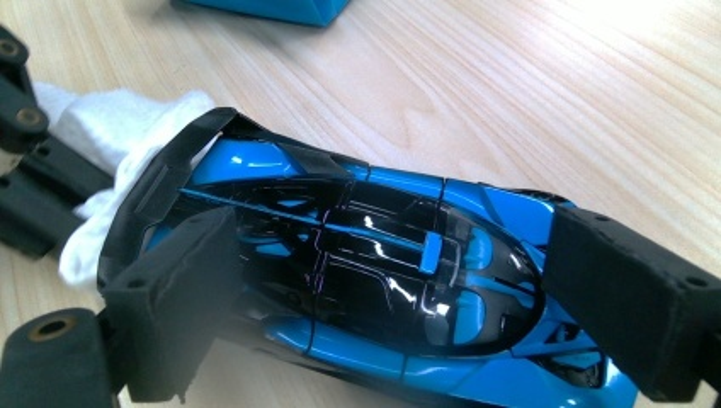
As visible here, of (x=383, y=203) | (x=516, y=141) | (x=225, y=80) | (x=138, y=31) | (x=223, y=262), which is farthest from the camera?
(x=138, y=31)

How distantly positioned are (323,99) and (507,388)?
0.445 feet

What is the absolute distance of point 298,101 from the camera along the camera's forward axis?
0.565 ft

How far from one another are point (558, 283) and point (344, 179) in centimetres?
6.3

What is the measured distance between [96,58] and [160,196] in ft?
0.465

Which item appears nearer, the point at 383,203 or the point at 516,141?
the point at 383,203

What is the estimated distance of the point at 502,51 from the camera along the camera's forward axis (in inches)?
7.21

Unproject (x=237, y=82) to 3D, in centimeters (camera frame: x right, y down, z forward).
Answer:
(-6.0, -5.9, 18.1)

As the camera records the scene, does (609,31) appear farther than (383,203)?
Yes

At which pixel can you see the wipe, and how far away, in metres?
(109, 128), 0.122 metres

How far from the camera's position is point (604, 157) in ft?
0.484

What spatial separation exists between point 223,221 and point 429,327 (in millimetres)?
55

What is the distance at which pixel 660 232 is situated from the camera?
130 millimetres

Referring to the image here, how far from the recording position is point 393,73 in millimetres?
179

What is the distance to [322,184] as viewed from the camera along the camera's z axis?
4.34 inches

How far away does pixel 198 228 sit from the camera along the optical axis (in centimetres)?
7.4

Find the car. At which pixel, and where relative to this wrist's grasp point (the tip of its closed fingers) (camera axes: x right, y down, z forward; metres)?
[357,262], offset (-0.009, 0.008, -0.019)

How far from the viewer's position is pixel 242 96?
0.176m

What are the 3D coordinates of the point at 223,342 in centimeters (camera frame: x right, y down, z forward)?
(-4.3, 4.5, 11.8)
